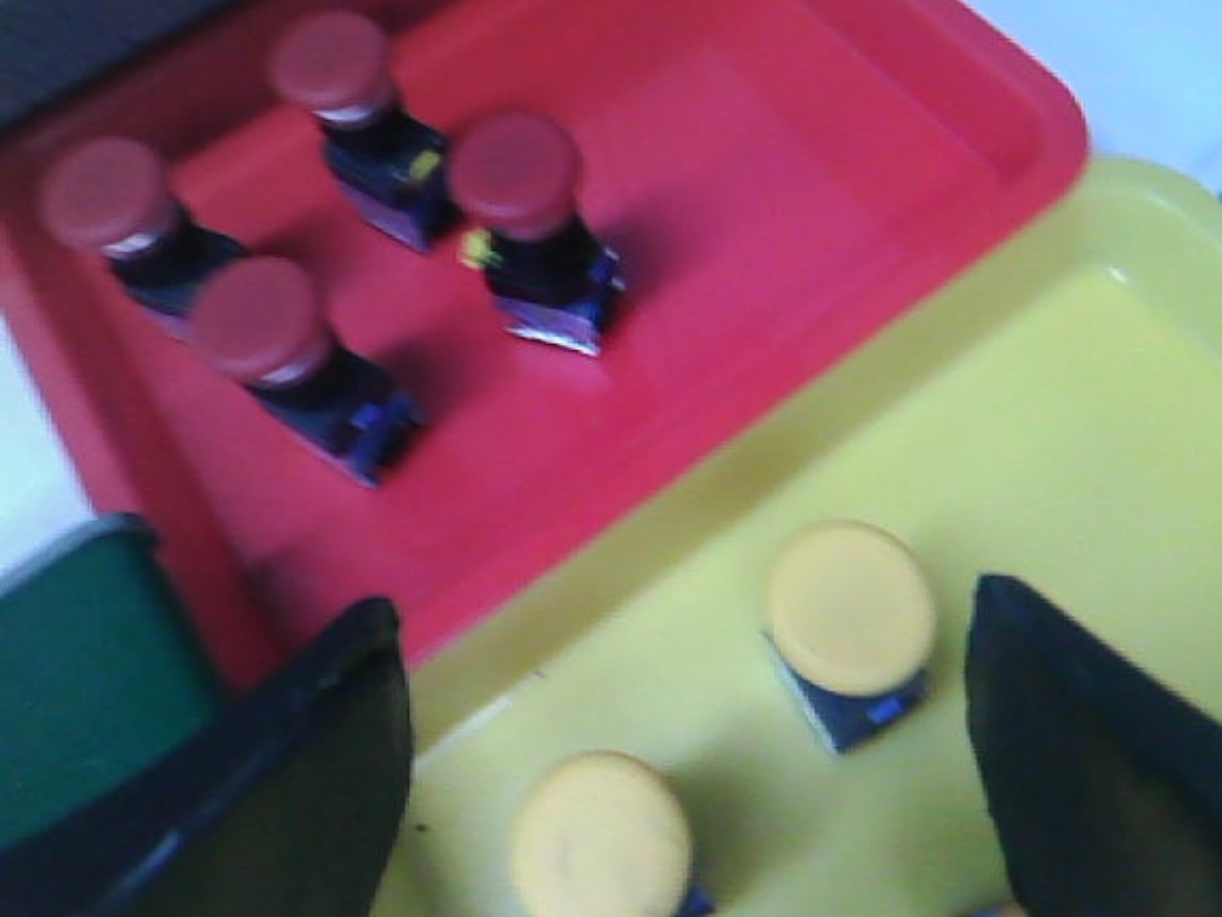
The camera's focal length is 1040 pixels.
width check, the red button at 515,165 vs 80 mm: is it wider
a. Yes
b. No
b. No
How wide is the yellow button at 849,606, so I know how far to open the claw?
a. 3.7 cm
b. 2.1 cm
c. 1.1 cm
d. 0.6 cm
a. 3.7 cm
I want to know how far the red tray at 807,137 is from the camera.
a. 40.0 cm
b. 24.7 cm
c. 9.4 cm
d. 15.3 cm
a. 40.0 cm
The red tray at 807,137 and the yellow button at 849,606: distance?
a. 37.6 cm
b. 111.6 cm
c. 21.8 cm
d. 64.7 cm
c. 21.8 cm
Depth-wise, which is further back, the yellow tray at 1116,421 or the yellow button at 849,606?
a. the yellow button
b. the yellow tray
b. the yellow tray
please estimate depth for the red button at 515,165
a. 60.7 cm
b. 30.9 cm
b. 30.9 cm
